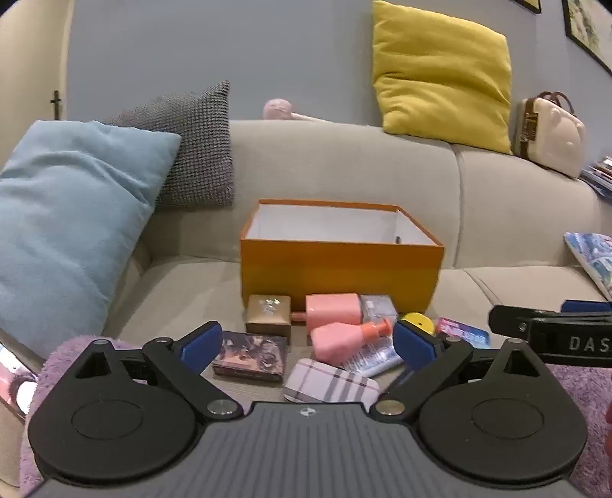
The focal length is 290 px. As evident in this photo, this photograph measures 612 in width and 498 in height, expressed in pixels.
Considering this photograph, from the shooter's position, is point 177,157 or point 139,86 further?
point 139,86

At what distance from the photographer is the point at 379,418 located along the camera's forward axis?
0.190 feet

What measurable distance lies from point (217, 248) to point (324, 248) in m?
0.302

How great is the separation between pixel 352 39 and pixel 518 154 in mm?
595

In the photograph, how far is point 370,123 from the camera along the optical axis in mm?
671

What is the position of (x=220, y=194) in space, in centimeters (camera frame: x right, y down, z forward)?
(-16.4, -12.1, 52.0)

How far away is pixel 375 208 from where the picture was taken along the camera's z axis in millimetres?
545

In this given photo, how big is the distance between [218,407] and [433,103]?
694 millimetres

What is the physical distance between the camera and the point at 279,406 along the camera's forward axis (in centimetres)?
6.2

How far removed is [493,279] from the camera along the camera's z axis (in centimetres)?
53.9

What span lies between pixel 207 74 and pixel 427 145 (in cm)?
58.8

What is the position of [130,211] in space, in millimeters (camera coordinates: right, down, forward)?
(-264, -69, 366)

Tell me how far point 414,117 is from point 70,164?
2.226ft

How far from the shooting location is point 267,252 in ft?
1.183

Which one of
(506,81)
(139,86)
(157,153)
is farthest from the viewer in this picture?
(139,86)

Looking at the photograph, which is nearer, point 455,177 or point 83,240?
point 83,240

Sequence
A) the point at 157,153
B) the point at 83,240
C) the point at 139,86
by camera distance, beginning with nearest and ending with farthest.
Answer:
the point at 83,240 < the point at 157,153 < the point at 139,86

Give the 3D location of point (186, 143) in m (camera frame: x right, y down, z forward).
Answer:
(-0.219, -0.209, 0.460)

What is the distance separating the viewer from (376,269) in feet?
1.241

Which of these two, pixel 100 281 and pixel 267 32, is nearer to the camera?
pixel 100 281

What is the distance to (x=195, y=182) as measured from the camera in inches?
19.40

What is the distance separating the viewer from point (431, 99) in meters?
0.541

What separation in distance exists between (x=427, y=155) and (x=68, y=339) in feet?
2.362
